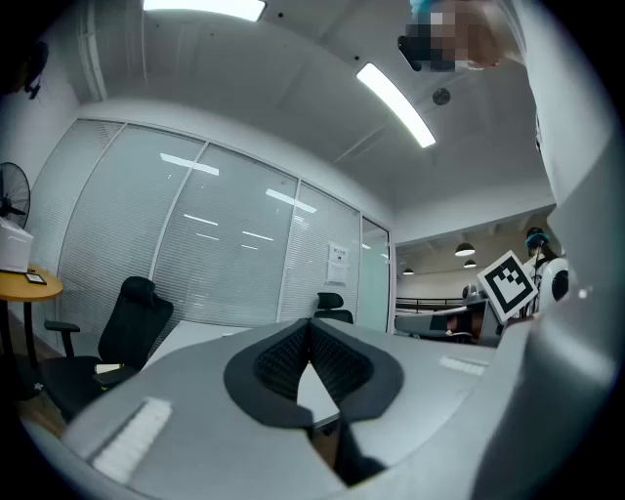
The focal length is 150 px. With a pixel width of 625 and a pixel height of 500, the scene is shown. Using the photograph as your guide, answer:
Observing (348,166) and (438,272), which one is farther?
(438,272)

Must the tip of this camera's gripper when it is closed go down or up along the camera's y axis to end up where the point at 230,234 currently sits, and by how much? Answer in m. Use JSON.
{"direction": "up", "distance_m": 0.159}

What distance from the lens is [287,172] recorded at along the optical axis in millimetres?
1602

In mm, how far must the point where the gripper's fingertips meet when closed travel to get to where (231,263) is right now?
1223

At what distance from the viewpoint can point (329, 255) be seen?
5.713ft

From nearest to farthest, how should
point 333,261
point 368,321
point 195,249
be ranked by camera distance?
point 195,249
point 333,261
point 368,321

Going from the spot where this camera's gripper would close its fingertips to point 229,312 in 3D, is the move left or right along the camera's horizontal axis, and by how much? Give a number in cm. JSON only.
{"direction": "left", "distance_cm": 65.8}

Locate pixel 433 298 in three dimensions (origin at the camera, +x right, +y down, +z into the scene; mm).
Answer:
(4601, 1907, 4343)

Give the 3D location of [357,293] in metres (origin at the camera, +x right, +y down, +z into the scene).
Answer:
(0.665, 0.634, 1.900)

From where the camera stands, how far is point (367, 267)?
85.20 inches

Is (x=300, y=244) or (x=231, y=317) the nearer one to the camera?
(x=231, y=317)

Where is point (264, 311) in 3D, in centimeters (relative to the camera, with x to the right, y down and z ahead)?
(-39.8, 56.7, 121.1)

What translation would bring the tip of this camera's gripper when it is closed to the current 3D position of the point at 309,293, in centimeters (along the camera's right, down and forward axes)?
(-0.8, 43.1, 138.2)

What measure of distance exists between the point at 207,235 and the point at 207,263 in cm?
22.4

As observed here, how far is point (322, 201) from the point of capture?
1.853 meters

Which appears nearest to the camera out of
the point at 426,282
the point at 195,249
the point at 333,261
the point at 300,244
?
the point at 195,249

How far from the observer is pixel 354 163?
249.9 centimetres

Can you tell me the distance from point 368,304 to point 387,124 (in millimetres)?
2586

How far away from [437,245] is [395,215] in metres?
3.288

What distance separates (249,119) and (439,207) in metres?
3.323

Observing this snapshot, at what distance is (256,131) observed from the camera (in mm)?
1481

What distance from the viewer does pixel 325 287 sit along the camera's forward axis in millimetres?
1627

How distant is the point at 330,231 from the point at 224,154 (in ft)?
4.862

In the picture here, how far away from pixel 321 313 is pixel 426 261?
18.639 feet

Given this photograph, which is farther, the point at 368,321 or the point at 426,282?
the point at 426,282

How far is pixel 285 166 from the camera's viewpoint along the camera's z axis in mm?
1630

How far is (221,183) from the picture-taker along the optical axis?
1185 millimetres
